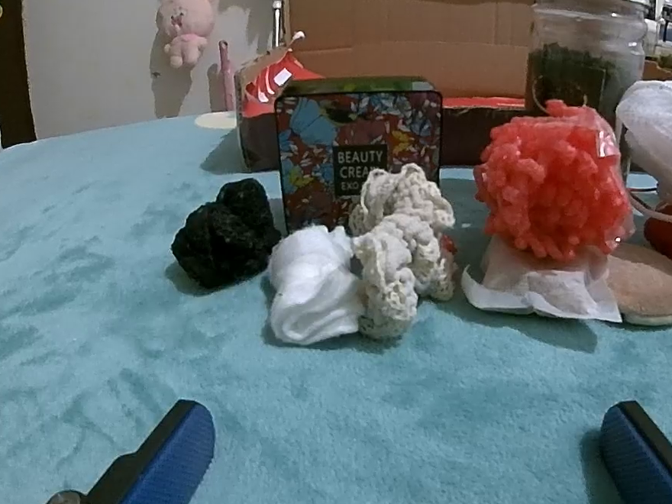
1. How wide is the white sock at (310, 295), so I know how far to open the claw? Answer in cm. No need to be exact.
About 3 centimeters
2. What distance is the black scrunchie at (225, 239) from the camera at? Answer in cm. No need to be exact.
About 15 centimeters
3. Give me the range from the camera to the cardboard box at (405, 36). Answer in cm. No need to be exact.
About 48 centimeters
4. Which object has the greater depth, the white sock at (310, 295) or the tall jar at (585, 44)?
The tall jar
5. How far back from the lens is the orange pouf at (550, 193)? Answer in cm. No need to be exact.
About 14 centimeters
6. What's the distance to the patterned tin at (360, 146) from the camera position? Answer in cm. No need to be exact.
About 18 centimeters
